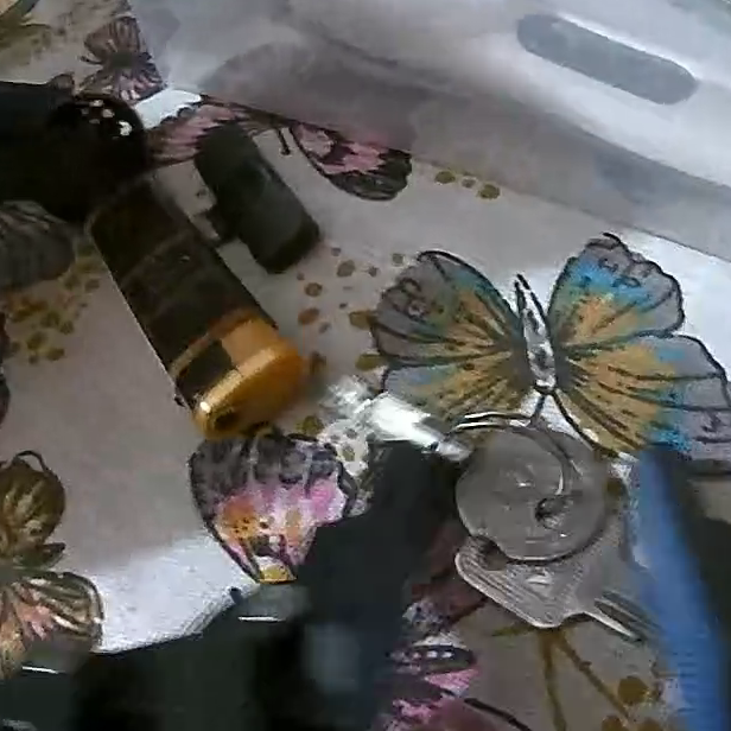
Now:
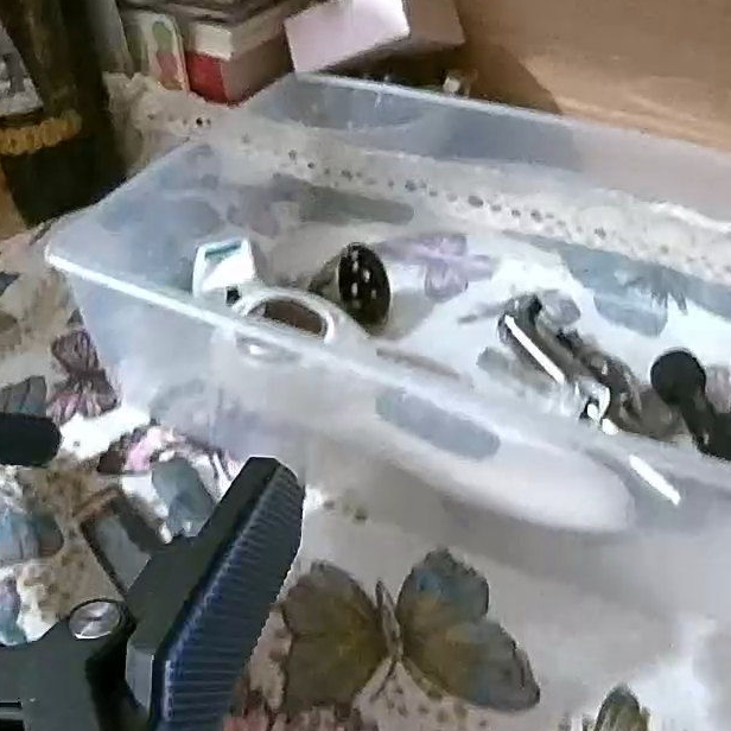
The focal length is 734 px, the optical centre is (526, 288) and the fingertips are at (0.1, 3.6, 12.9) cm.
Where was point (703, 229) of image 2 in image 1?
out of view
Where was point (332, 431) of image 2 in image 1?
[451, 67]
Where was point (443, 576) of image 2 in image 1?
[614, 271]
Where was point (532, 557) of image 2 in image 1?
out of view
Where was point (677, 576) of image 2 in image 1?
out of view
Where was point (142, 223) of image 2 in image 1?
out of view
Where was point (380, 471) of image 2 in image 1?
[519, 126]
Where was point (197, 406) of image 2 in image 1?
[264, 72]
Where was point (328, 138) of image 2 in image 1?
out of view
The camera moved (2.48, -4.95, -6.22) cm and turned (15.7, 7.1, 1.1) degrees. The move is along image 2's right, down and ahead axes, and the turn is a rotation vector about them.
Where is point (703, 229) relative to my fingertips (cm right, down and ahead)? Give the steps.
Same point in image 1: out of view, so can't triangulate
Depth by eye ≈ 34.2 cm
Right of the camera ≈ 8.4 cm
Down from the camera ≈ -2.8 cm
From the fingertips = (right, down, depth) − fingertips = (8.4, -2.8, 34.2) − (0.1, 3.6, 12.9) = (8.3, -6.4, 21.3) cm
Between the fingers? no
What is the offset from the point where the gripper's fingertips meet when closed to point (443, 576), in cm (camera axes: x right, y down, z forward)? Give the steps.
Same point in image 1: (614, 271)
Lens distortion: too large to triangulate
Depth by eye ≈ 20.9 cm
Right of the camera ≈ -2.5 cm
Down from the camera ≈ 8.7 cm
From the fingertips = (right, down, depth) − fingertips = (-2.5, 8.7, 20.9) − (0.1, 3.6, 12.9) = (-2.6, 5.1, 8.0) cm
Between the fingers? no
